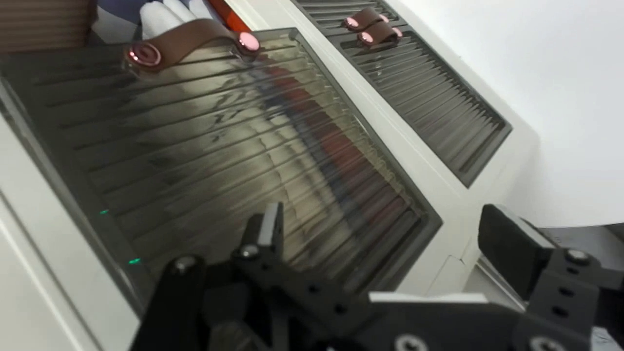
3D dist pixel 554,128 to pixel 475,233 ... 296 mm
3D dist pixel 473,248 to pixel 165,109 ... 252 mm
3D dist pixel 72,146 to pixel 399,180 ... 226 mm
